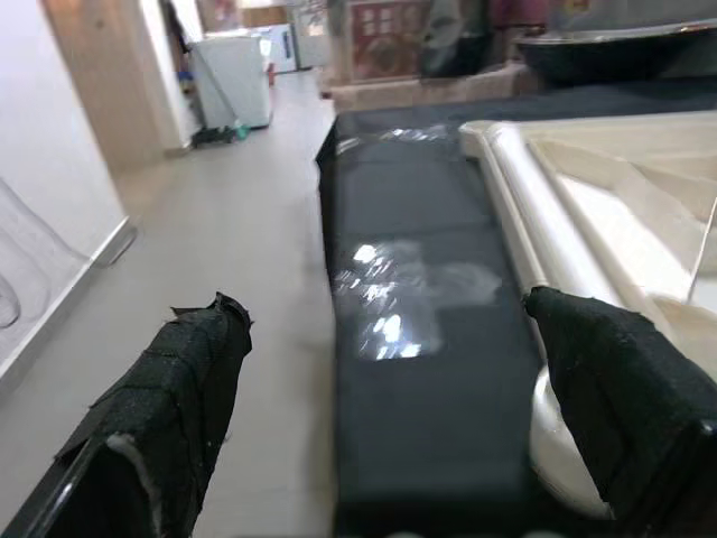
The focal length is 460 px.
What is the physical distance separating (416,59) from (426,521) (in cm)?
122.6

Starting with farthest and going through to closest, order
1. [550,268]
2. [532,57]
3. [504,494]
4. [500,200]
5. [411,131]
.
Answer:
[532,57] > [411,131] > [500,200] > [550,268] > [504,494]

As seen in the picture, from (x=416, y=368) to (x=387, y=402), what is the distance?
32 millimetres

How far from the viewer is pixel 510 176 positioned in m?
0.449

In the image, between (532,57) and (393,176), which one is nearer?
(393,176)

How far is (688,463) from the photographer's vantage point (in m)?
0.060

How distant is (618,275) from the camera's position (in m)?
0.277

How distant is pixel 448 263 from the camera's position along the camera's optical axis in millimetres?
367

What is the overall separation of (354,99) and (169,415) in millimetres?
1245

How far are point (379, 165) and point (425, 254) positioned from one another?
249 mm

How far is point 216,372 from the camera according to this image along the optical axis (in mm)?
85

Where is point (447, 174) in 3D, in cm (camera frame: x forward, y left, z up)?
(54.0, -10.5, 11.3)

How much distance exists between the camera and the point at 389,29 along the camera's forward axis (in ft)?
3.834

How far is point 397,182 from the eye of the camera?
0.537m

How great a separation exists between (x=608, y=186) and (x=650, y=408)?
44.2 centimetres

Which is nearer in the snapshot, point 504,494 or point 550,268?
point 504,494

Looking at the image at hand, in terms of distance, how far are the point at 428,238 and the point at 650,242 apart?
178mm

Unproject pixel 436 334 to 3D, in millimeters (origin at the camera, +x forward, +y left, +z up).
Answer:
(294, -50, -43)

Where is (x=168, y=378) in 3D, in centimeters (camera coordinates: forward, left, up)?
(7.0, 3.0, -1.7)

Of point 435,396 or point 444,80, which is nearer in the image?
point 435,396

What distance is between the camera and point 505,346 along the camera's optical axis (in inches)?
10.93

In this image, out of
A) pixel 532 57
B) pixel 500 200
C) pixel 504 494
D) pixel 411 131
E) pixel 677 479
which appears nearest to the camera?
pixel 677 479

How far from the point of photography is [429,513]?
194 mm
